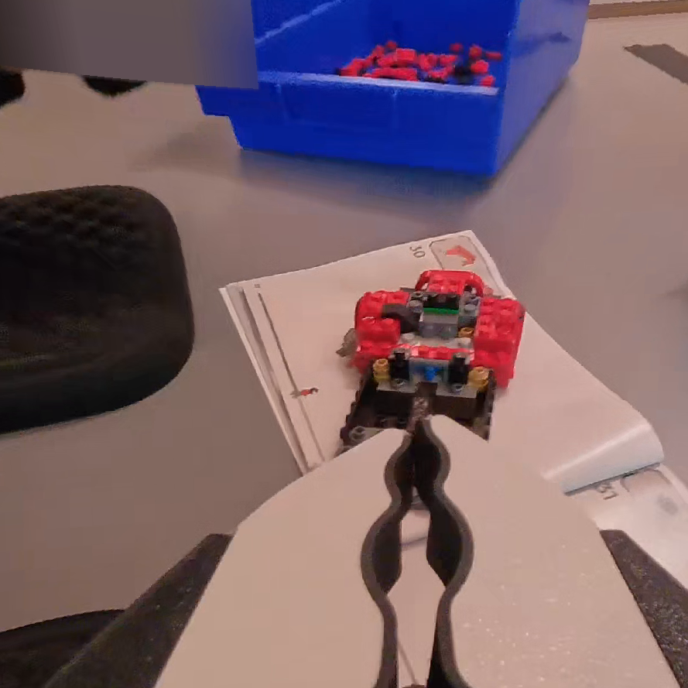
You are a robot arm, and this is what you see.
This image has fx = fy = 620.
Judge whether the open instruction booklet at <582, 402> lies more than 20 cm away from the camera.
Options: Yes | No

Yes

How far from the camera would you say the grey bench at <686, 250> is?
Options: 59 cm | 35 cm | 101 cm

35 cm

Is the camera closer to pixel <432, 580> than to the black padded cushion at <35, 306>?
Options: Yes | No

Yes

Pixel <435, 179> is how far from the camera?
Options: 30 cm | 44 cm

44 cm

How far back from the lens is pixel <522, 363>?
Options: 18 cm | 41 cm | 61 cm | 27 cm

27 cm

How far into the scene is pixel <286, 551>, counting from the camera?
Options: 9 cm | 14 cm

9 cm

